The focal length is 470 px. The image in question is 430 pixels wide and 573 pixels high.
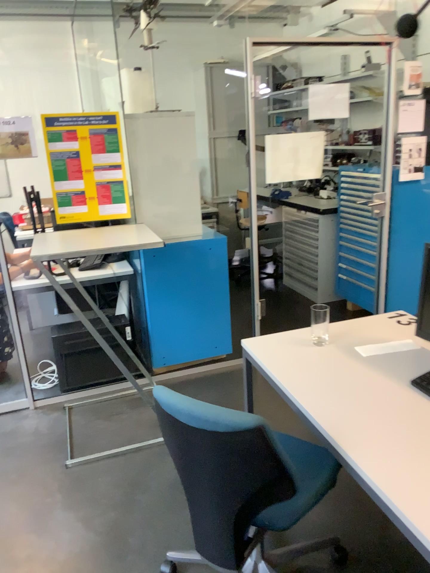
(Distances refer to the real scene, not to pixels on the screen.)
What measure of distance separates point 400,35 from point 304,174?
5.81 feet

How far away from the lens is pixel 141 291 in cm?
304

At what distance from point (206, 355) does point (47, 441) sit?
1194 mm

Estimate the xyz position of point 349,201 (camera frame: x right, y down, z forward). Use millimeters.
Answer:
(1124, -655, 3924)

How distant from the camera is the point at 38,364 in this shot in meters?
3.38

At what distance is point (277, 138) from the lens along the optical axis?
3.20 meters

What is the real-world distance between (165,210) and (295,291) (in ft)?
7.19

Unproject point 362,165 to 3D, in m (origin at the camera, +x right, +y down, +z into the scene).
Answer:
(1.26, -0.97, 4.02)

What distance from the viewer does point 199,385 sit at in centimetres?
312

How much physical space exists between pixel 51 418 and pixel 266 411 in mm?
1301

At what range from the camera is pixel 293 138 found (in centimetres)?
313

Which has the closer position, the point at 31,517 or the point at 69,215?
the point at 31,517

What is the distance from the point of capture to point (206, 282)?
320 centimetres

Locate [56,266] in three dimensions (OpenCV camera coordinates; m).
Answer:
(-1.03, -0.09, 3.07)

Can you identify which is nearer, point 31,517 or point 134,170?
point 31,517

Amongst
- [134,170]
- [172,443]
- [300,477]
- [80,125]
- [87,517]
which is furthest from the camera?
[134,170]

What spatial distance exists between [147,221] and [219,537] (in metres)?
1.99

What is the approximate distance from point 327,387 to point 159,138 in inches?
74.1

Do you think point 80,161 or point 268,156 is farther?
point 268,156

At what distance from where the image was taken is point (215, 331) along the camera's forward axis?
3.33 meters

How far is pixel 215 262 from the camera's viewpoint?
10.5 ft

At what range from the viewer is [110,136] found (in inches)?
107

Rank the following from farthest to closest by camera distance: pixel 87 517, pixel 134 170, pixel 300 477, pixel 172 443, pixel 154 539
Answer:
pixel 134 170
pixel 87 517
pixel 154 539
pixel 300 477
pixel 172 443
